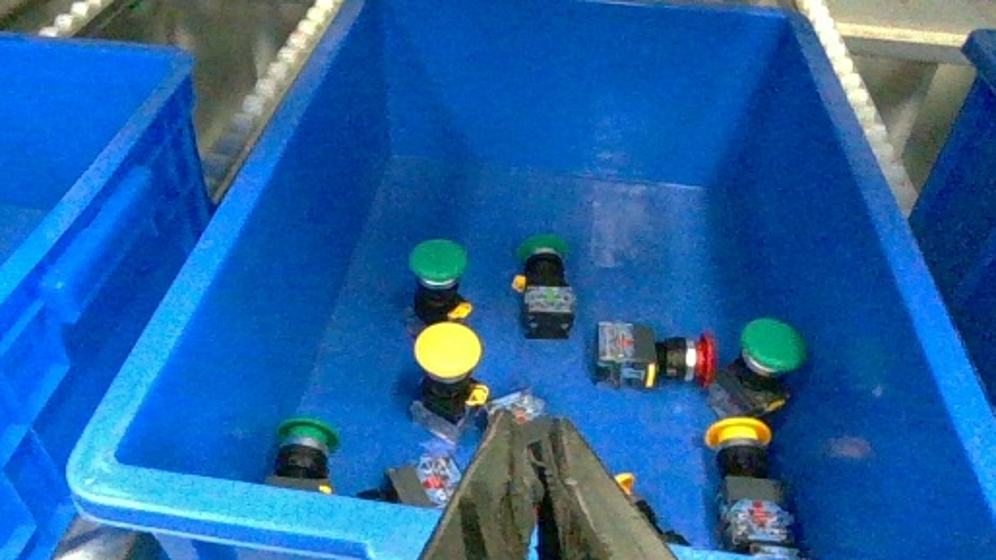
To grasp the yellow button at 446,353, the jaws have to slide left.
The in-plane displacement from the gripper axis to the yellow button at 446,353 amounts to 0.016 m left and 0.200 m down.
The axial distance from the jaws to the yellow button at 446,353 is 0.285 m.
